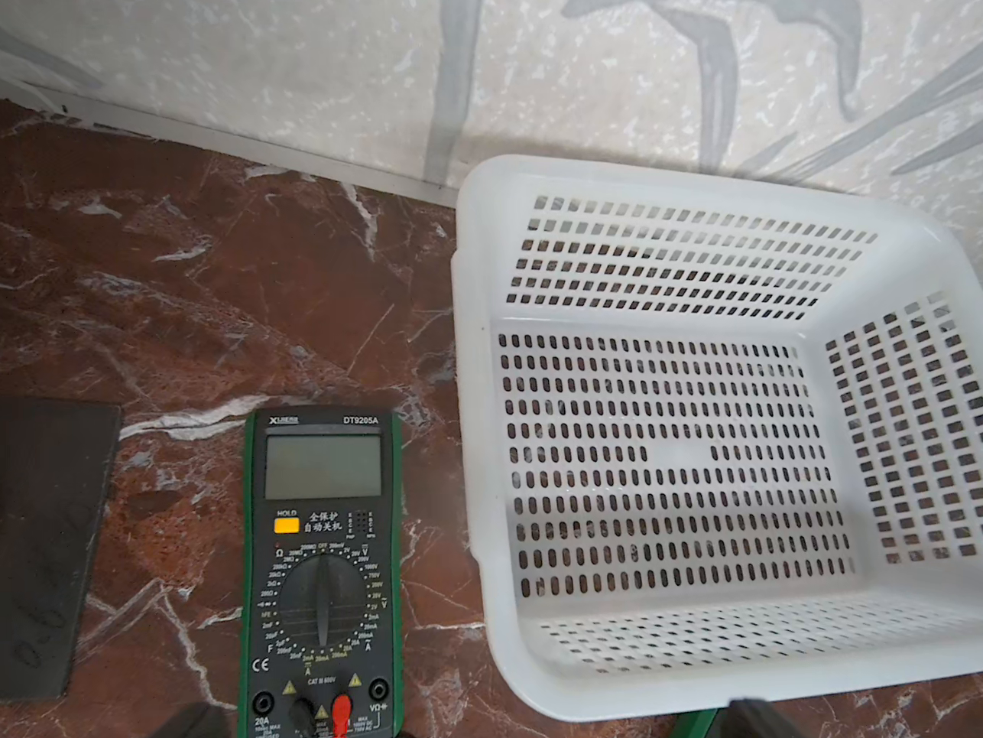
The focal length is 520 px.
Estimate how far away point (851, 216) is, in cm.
32.4
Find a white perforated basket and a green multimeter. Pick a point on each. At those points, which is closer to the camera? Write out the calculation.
White perforated basket: at (770, 507), depth ≈ 36.8 cm
Green multimeter: at (321, 460), depth ≈ 29.2 cm
Compare the depths: 29.2 < 36.8
Answer: green multimeter
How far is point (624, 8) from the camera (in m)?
0.30
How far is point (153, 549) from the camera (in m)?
0.28
